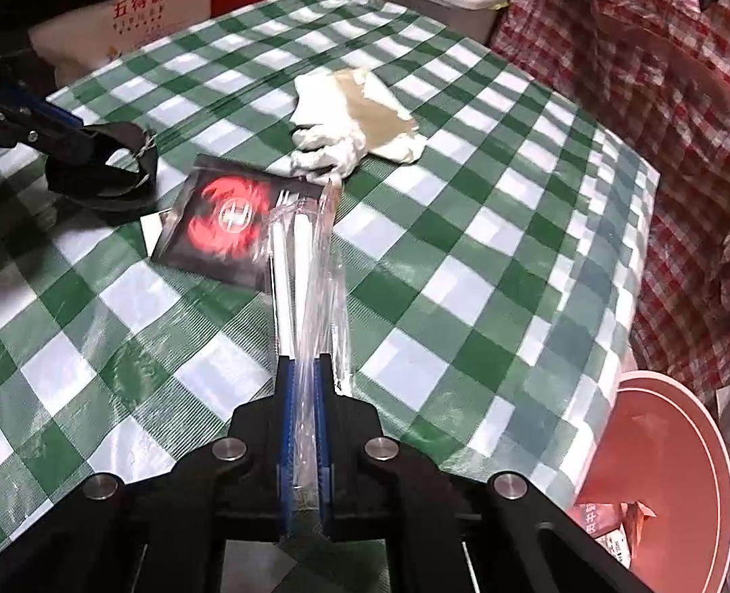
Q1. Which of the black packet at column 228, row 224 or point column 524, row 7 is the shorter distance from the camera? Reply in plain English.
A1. The black packet at column 228, row 224, by the look of it.

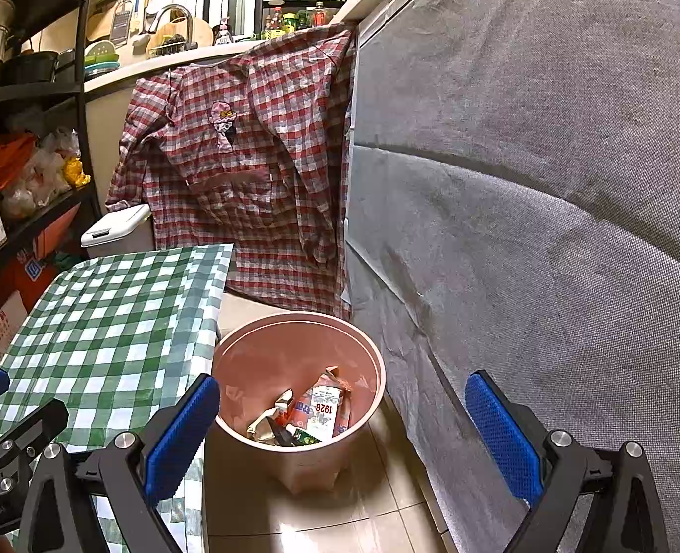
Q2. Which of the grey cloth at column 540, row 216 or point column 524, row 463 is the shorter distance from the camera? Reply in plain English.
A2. Point column 524, row 463, by the look of it.

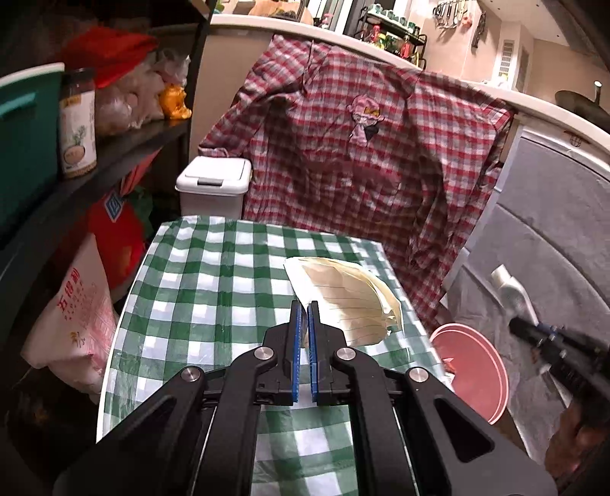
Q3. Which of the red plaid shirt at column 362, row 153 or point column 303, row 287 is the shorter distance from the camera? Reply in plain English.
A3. Point column 303, row 287, by the look of it.

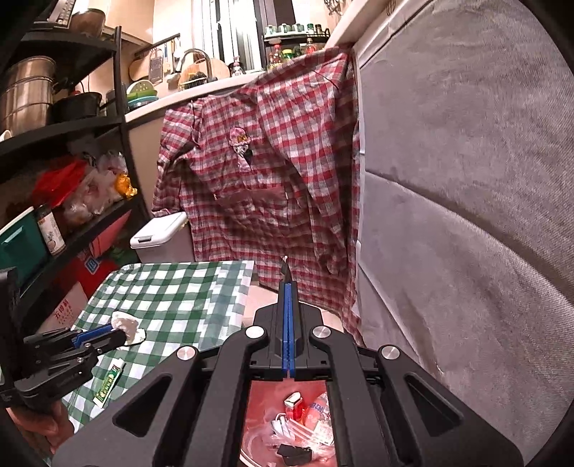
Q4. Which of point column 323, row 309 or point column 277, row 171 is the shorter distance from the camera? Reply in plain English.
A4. Point column 277, row 171, by the look of it.

